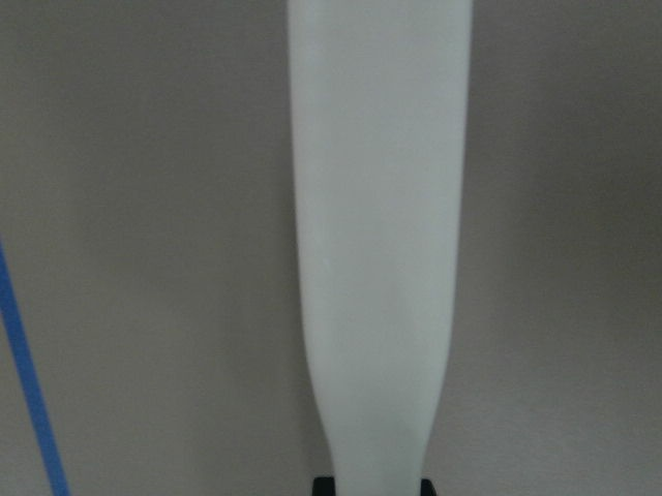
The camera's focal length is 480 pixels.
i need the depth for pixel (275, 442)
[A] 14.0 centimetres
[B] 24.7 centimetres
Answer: [B]
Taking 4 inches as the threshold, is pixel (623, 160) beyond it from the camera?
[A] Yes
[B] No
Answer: [A]
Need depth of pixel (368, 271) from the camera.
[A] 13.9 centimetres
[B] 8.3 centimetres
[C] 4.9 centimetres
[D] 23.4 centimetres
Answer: [A]
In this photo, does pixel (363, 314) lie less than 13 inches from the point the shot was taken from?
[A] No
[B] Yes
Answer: [B]
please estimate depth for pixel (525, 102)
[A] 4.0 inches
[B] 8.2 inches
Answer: [B]
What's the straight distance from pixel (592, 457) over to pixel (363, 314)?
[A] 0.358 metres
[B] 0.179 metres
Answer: [B]
